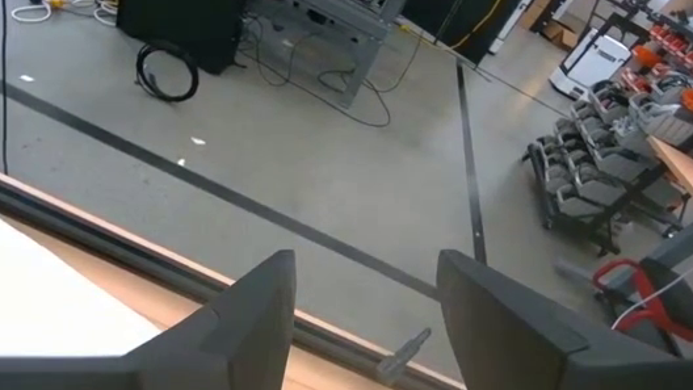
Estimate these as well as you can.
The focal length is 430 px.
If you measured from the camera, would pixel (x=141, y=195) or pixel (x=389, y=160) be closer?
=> pixel (x=141, y=195)
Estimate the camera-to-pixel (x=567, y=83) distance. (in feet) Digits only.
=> 15.2
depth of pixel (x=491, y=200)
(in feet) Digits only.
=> 8.5
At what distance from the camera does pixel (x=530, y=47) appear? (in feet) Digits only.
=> 16.8
